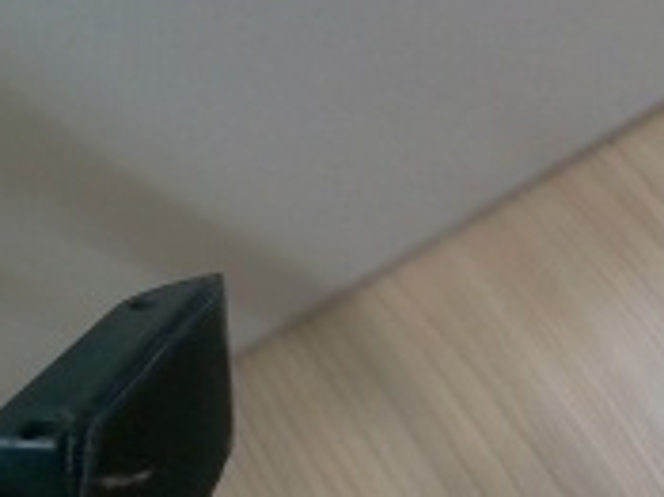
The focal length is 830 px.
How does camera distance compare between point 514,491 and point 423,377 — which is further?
point 423,377

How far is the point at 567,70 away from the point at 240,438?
5.98 inches

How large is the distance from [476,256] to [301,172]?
0.243 feet

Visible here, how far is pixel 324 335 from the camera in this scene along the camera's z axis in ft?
0.885

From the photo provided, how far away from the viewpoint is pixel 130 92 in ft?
0.633

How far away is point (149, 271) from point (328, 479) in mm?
78

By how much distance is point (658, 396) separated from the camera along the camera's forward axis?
0.227 metres

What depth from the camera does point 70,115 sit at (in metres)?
0.190

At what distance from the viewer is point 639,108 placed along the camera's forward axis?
0.926ft

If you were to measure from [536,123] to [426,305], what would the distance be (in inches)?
2.71

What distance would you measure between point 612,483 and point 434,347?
0.227 feet

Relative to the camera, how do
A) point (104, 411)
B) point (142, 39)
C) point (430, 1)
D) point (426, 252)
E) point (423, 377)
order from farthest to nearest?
point (426, 252), point (423, 377), point (430, 1), point (142, 39), point (104, 411)

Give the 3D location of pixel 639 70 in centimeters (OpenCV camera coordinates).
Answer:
(10.3, -6.0, 26.8)

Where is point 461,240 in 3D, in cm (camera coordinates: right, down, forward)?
(4.4, -0.2, 27.9)

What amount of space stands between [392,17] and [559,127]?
0.086m

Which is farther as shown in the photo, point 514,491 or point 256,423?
point 256,423

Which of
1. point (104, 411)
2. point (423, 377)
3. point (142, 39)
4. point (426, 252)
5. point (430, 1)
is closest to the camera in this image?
point (104, 411)

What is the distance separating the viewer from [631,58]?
0.262m

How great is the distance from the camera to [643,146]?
28.3cm

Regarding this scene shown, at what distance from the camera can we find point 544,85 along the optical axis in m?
0.252

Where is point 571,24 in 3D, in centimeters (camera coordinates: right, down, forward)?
(7.1, -6.6, 24.0)

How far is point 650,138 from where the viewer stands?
0.284 meters

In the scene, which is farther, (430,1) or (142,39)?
(430,1)
